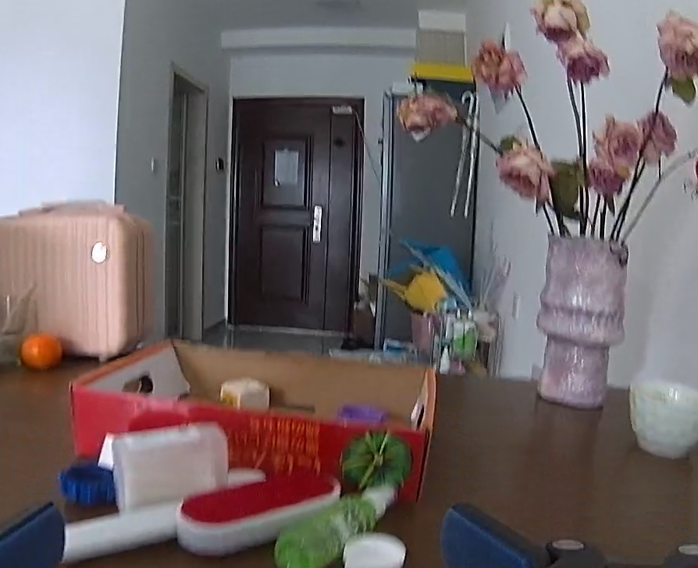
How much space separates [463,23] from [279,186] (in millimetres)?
2181

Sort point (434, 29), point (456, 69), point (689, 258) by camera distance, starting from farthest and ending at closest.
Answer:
point (434, 29)
point (456, 69)
point (689, 258)

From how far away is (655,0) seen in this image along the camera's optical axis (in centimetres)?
86.7

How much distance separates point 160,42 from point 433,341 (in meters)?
2.523

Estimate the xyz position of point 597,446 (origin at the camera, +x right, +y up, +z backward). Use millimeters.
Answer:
(293, -175, -611)

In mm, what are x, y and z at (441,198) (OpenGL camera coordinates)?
(537, 499, -3305)

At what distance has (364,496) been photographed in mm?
404

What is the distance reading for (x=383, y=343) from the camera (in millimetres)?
3438

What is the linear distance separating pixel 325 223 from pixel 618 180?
445.9 centimetres

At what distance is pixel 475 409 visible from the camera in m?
0.729

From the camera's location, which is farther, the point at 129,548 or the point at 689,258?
the point at 689,258

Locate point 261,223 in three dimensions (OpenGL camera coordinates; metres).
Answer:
(-0.761, 0.539, -5.115)

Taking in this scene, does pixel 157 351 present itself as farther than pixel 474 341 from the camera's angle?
No

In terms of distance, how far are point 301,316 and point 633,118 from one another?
4292 mm

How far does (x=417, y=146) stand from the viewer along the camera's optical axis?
328.2 cm

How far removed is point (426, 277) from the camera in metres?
2.958

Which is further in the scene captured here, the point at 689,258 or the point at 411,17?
the point at 411,17

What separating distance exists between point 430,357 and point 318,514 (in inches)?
93.15

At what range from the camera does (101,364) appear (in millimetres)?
820

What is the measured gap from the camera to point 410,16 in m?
4.151

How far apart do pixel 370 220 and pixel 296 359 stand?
4435mm

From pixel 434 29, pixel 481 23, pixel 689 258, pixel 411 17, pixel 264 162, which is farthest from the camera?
pixel 264 162

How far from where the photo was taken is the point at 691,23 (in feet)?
1.780
